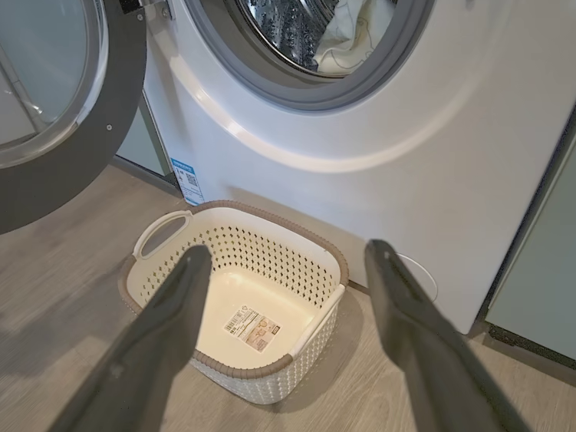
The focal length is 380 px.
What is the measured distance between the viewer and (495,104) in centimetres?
32.2

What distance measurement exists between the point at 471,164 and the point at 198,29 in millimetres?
388

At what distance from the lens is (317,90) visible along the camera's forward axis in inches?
17.92

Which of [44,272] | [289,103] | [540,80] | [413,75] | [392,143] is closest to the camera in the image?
[540,80]

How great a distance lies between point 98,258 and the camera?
780 mm

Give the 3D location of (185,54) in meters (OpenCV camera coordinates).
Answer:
(-0.152, -0.238, 0.545)

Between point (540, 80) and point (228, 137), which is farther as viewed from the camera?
point (228, 137)

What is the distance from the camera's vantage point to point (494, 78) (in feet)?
1.02

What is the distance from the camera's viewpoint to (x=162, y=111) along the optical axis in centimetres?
65.5

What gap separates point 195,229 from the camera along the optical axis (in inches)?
24.70

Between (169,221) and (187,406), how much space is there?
267mm

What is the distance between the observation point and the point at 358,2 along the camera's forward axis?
1.567 ft

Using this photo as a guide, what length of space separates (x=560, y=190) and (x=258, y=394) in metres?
0.39

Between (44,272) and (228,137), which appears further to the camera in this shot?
(44,272)

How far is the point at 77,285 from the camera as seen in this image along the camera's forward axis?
0.73 metres

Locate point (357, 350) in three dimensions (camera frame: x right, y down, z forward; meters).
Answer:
(0.106, 0.205, 0.573)

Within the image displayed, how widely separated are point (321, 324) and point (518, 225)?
23.8 cm

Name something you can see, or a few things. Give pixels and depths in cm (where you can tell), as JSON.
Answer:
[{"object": "basket", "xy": [236, 367]}, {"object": "blue sticker", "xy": [186, 179], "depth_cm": 76.2}]
